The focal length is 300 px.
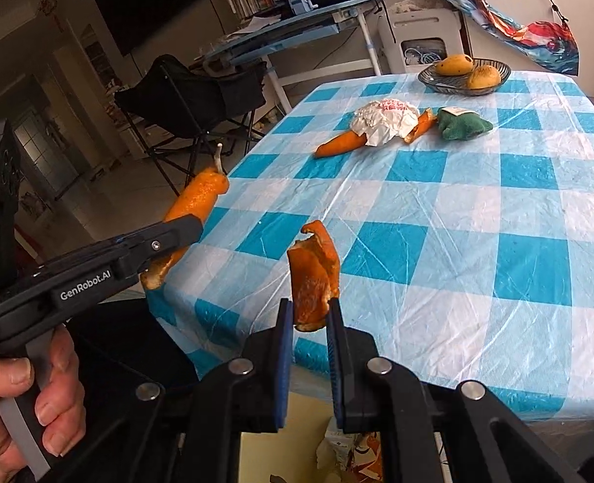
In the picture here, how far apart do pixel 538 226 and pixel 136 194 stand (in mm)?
2263

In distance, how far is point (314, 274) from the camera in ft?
0.393

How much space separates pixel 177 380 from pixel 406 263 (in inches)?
11.71

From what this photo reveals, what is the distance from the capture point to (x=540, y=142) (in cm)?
21.7

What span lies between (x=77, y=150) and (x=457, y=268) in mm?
4975

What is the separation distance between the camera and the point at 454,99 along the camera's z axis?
1.093 feet

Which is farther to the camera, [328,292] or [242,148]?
[242,148]

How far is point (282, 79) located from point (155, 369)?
1531 millimetres

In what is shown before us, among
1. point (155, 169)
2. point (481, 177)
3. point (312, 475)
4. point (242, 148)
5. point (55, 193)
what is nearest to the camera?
point (481, 177)

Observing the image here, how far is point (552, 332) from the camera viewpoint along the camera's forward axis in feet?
0.373

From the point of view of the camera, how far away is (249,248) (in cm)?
26.8

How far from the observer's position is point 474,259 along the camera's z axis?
6.75 inches

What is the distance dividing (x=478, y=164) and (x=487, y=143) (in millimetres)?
40

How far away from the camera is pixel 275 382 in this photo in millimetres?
70

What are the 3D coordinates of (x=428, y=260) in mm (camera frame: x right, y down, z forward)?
(87, 13, 187)

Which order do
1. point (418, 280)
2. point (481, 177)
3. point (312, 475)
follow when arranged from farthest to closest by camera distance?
point (312, 475) > point (481, 177) > point (418, 280)

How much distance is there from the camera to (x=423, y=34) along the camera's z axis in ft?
3.052

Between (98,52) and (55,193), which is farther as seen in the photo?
(55,193)

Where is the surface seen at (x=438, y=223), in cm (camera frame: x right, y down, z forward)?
(10.5, -1.3, 20.6)

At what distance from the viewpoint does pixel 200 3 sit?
1404 millimetres

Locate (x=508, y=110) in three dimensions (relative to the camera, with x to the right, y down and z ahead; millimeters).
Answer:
(254, -158, 274)

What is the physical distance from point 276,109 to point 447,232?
5.392 ft

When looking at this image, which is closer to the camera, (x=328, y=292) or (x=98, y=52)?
(x=328, y=292)
